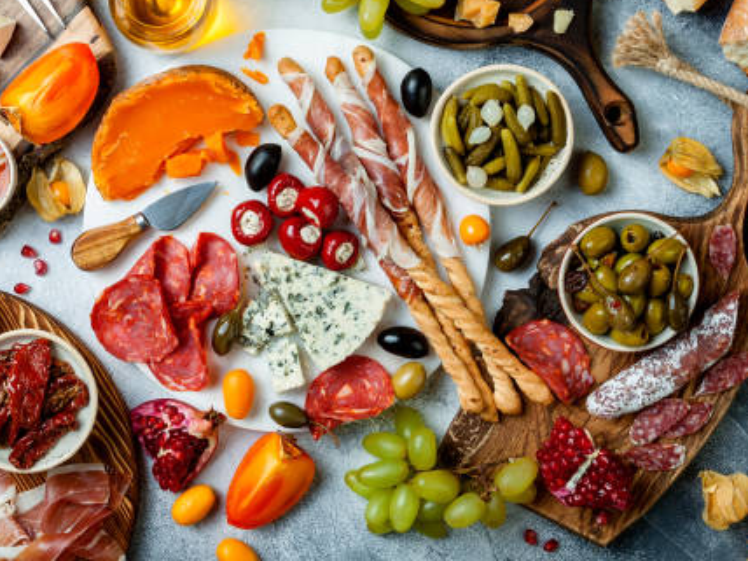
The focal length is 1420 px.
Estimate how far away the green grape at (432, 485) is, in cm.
109.0
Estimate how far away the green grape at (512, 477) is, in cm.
107.8
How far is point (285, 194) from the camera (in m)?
1.117
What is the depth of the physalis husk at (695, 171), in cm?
112.1
